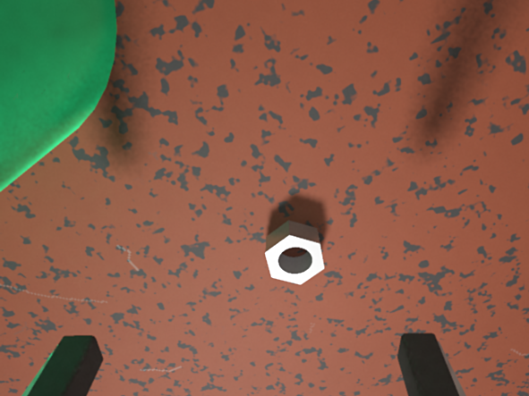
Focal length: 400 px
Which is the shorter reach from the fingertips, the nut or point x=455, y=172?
nut
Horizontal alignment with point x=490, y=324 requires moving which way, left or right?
right
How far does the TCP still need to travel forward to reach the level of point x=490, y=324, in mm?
38
